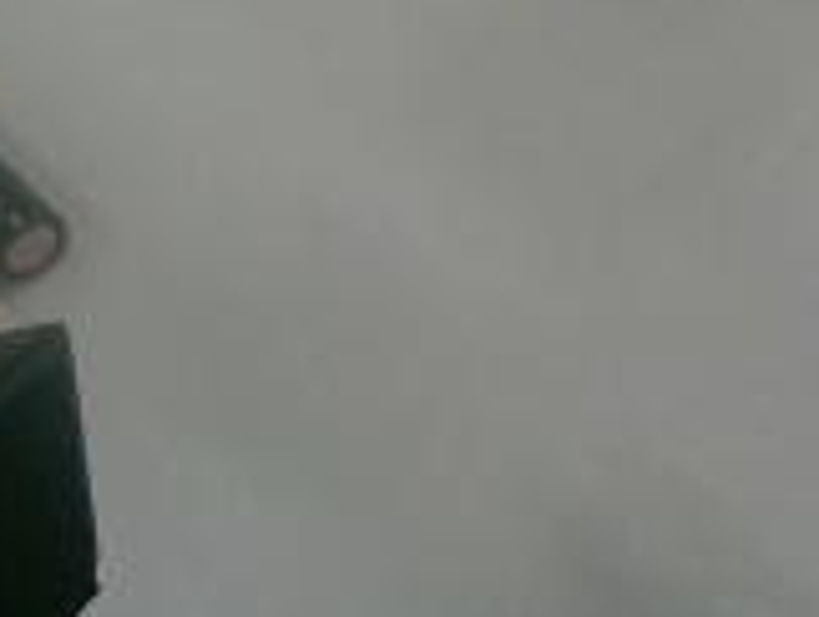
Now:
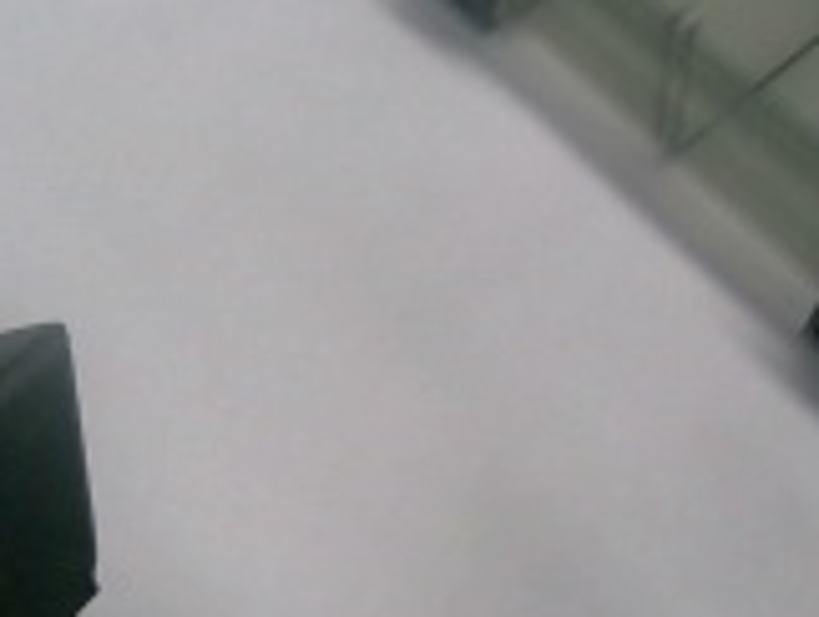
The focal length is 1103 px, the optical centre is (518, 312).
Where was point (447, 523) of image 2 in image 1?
[373, 27]
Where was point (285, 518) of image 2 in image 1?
[216, 38]
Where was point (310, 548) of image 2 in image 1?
[243, 59]
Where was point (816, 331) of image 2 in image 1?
out of view
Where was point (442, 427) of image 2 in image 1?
out of view
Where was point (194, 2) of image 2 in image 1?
out of view
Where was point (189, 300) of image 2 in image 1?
out of view
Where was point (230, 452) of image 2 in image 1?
out of view
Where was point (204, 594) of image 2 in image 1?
[142, 105]
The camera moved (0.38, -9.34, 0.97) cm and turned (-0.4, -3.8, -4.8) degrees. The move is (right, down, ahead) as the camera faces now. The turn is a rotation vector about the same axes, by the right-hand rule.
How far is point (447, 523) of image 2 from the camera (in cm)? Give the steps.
In image 1: (373, 27)
Lens distortion: small
Corrected for the turn = (373, 27) rotated by (0.4, 3.8, 4.8) degrees = (471, 12)
Parallax in y = 12 - 523 = -511 px
Pixels from centre = 12 - 312 = -300 px
Depth = (focal length × move down - pixels from centre × move ahead) / parallax = (1103 × (-9.34) - (-300) × 0.97) / (-511) = (-10302.02 - (-291)) / (-511) = -10011.02 / (-511) = 19.6 cm
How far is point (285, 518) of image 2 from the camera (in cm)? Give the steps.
In image 1: (216, 38)
Lens distortion: small
Corrected for the turn = (216, 38) rotated by (0.4, 3.8, 4.8) degrees = (317, 13)
Parallax in y = 13 - 518 = -505 px
Pixels from centre = 13 - 312 = -299 px
Depth = (focal length × move down - pixels from centre × move ahead) / parallax = (1103 × (-9.34) - (-299) × 0.97) / (-505) = (-10302.02 - (-290.03)) / (-505) = -10011.99 / (-505) = 19.8 cm
